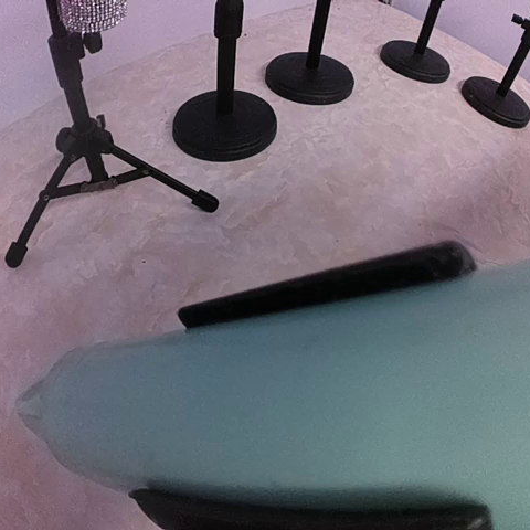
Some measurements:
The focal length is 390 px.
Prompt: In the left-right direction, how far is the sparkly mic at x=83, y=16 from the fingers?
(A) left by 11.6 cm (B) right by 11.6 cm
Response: A

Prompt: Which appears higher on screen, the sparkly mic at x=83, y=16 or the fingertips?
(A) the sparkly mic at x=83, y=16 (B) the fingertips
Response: A

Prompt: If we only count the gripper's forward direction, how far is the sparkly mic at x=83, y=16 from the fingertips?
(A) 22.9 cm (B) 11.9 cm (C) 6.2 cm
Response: B

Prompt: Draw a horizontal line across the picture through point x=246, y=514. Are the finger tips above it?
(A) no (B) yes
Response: B

